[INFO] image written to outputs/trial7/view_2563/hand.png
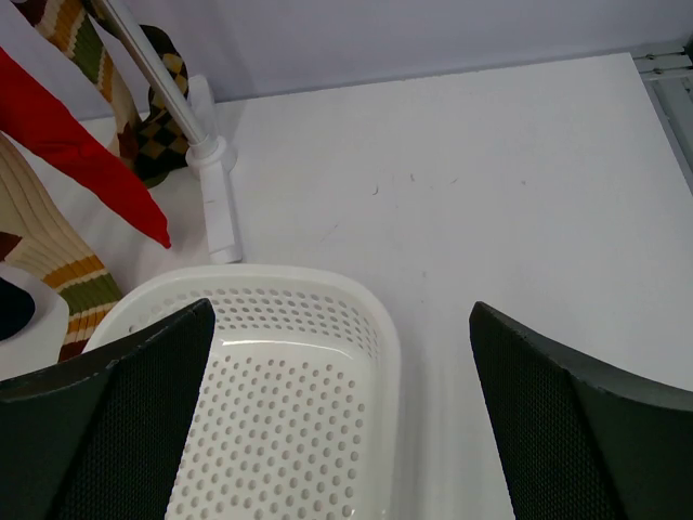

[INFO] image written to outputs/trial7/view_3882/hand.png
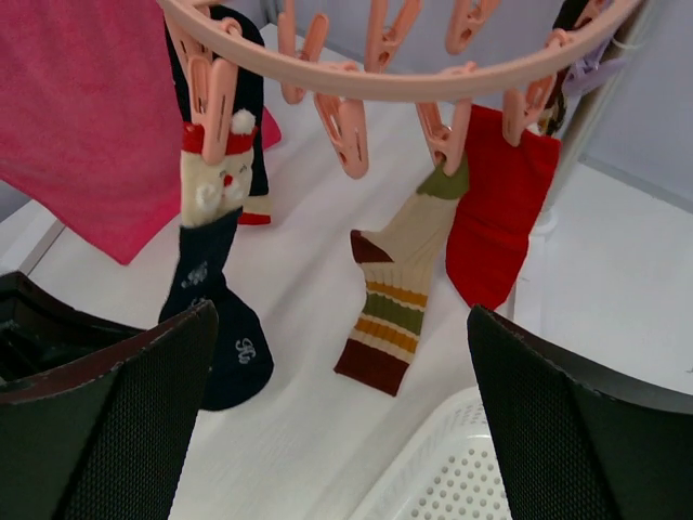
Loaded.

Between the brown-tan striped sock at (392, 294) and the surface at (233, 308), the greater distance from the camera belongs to the brown-tan striped sock at (392, 294).
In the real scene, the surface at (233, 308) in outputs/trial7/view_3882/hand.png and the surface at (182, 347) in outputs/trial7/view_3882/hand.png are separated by 22.2cm, point to point.
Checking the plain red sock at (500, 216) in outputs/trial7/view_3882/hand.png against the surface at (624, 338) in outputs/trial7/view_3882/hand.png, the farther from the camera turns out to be the surface at (624, 338) in outputs/trial7/view_3882/hand.png.
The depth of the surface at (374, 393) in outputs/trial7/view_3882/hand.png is 44.4cm.
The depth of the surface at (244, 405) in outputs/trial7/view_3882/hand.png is 44.5cm.
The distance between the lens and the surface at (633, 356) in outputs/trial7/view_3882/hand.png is 44.7cm.
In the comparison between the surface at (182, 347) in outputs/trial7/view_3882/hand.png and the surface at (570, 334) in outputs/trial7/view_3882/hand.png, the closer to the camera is the surface at (182, 347) in outputs/trial7/view_3882/hand.png.
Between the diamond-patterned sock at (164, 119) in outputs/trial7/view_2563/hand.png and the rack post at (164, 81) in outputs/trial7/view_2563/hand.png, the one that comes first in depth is the rack post.
